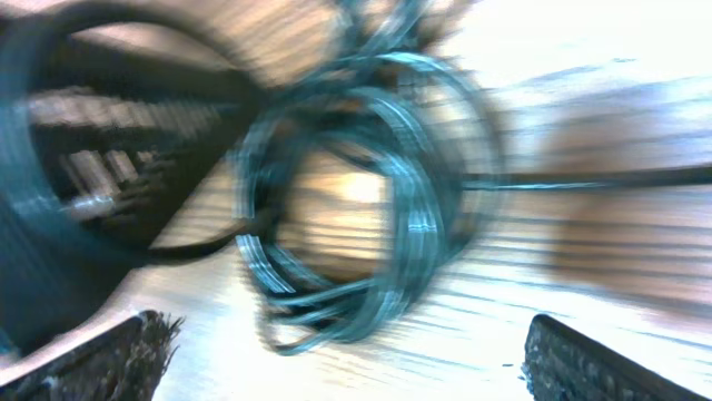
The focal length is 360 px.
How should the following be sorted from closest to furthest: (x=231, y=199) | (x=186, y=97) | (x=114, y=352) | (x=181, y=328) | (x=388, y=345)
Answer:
(x=114, y=352) < (x=186, y=97) < (x=388, y=345) < (x=231, y=199) < (x=181, y=328)

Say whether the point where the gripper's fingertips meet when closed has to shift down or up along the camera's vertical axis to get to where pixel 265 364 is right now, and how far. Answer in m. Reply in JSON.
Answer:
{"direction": "down", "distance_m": 0.056}

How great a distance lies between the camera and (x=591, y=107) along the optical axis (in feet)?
0.333

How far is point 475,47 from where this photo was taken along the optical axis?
0.115 meters

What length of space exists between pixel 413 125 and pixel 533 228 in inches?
2.00

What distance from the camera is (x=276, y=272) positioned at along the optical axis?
0.560ft

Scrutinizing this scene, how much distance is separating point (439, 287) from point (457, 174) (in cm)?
4.3

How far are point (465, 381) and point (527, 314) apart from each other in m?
0.038

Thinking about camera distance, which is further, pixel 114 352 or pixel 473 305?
pixel 473 305

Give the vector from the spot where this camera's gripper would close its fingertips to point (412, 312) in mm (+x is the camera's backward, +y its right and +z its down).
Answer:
(-48, 24, 10)

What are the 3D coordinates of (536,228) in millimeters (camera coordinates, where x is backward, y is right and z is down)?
(-114, 58, 10)

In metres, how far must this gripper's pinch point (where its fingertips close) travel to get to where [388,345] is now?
0.065

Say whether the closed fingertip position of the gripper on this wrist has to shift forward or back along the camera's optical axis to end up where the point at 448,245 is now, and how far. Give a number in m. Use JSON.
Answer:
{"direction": "forward", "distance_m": 0.032}

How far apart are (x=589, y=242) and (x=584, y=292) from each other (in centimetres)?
1.6

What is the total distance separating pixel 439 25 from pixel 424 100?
0.082ft

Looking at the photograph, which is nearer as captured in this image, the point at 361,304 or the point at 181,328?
the point at 361,304

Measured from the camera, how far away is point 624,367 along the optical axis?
2.61 inches

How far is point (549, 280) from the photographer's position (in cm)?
11.4

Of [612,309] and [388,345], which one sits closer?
[612,309]

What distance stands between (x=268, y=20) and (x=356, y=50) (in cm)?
5.0

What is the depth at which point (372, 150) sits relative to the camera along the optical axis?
0.127 metres

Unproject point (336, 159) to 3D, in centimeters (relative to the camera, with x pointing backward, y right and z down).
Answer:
(-15.1, -0.7, -1.6)

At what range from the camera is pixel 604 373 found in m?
0.068

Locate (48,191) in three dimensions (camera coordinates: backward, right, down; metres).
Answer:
(-0.064, -0.055, -0.001)

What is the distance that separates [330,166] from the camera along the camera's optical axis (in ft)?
0.501

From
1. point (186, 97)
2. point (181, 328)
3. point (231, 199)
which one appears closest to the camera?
point (186, 97)

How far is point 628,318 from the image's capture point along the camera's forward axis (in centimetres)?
10.5
